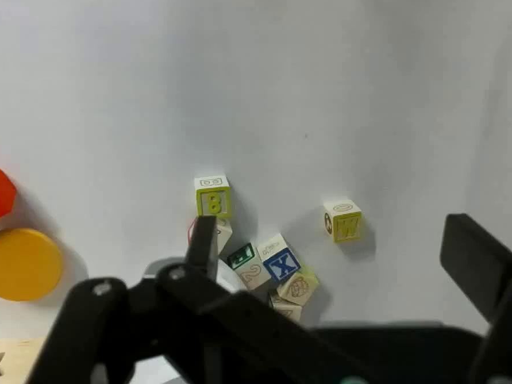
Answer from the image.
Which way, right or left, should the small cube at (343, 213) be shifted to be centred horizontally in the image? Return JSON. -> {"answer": "left"}
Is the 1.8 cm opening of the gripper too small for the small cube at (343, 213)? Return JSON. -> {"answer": true}
